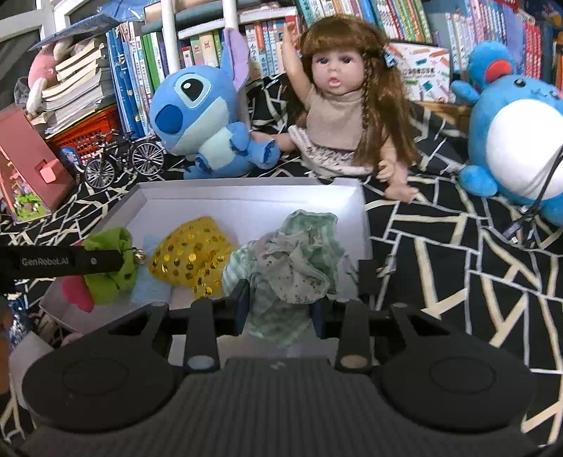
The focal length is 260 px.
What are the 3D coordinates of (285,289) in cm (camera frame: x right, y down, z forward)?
(0.3, 2.9, 11.6)

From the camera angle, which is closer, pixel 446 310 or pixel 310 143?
pixel 446 310

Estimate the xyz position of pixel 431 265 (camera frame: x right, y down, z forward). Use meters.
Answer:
(0.141, 0.038, 0.210)

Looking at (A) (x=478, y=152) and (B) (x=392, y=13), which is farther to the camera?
(B) (x=392, y=13)

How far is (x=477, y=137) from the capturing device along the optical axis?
260 millimetres

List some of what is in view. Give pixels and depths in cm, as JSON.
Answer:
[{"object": "black-and-white cloth", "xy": [440, 246], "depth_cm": 22.5}, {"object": "gold sequin pouch", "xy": [193, 257], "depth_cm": 20.2}, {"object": "pale green cloth wad", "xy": [292, 260], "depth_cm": 12.0}, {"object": "doll", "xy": [337, 113], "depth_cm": 30.2}, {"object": "white box", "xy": [246, 200], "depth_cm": 30.7}]

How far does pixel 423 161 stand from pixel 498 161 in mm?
115

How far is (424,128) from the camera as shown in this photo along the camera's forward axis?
0.351 meters

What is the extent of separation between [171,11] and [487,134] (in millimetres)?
497

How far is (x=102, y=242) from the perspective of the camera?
19.8 centimetres

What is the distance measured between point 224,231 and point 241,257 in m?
0.141

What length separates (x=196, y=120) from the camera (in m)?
0.306

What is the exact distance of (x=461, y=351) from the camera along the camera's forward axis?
0.167 ft

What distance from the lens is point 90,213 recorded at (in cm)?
35.5

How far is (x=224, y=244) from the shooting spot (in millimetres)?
219

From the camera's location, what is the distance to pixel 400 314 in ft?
0.255

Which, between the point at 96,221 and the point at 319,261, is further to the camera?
the point at 96,221

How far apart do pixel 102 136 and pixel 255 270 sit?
471 mm
